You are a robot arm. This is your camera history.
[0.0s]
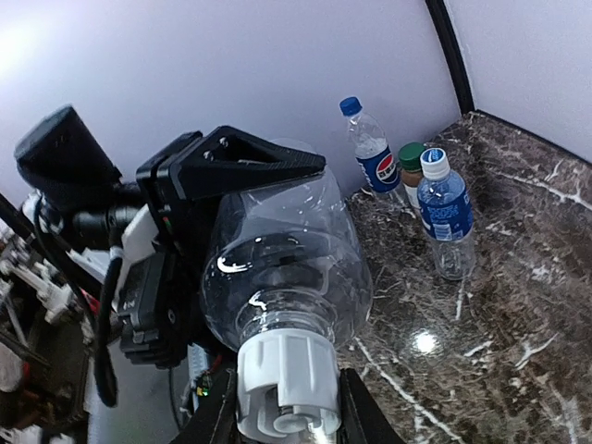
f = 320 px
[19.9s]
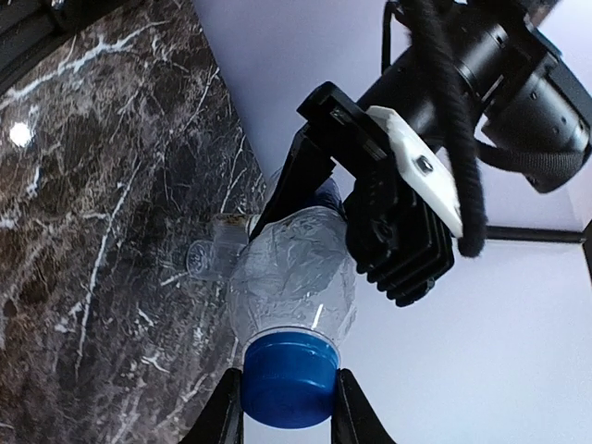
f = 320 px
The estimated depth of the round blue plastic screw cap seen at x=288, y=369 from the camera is 8.1 cm.
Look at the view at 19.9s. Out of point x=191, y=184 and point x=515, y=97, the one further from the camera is point x=191, y=184.
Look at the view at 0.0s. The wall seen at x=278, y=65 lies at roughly 54.2 cm from the camera.
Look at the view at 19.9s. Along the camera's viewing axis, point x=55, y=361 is 25.0 cm out.
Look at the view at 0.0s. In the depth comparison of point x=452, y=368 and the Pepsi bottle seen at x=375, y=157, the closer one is point x=452, y=368.
